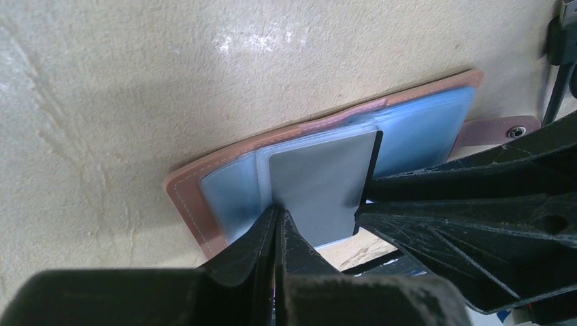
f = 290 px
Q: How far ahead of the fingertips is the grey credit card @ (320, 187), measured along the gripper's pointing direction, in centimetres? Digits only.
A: 1.0
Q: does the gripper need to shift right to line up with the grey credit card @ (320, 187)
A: yes
